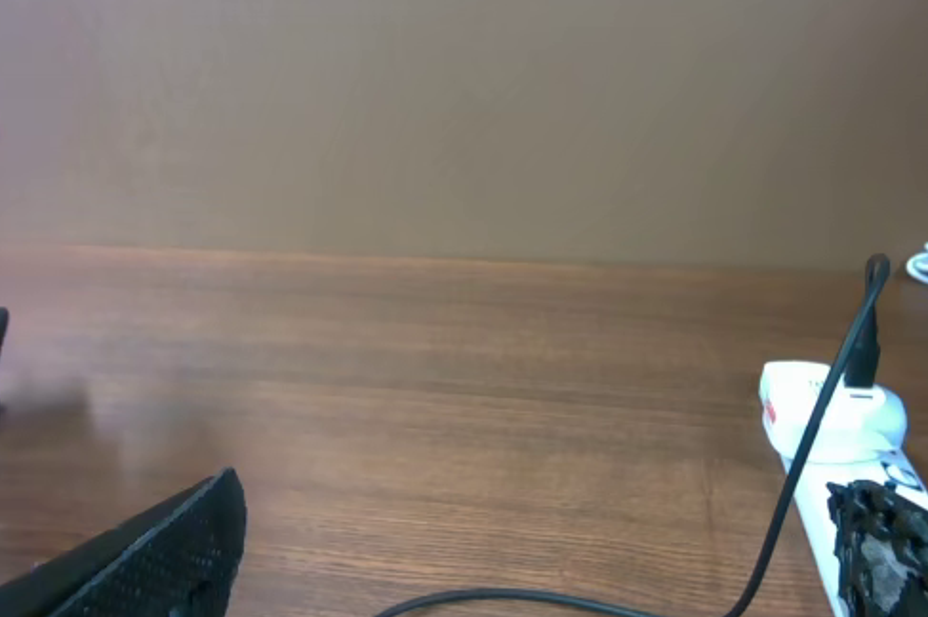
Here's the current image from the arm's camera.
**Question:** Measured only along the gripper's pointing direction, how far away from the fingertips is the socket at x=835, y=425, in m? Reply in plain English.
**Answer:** Ignoring sideways offset, the socket at x=835, y=425 is ahead of the fingertips along the tool axis by 0.198m.

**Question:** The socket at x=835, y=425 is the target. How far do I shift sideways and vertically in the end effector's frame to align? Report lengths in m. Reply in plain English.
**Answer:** The in-plane displacement from the gripper axis to the socket at x=835, y=425 amounts to 0.156m to the right and 0.136m down.

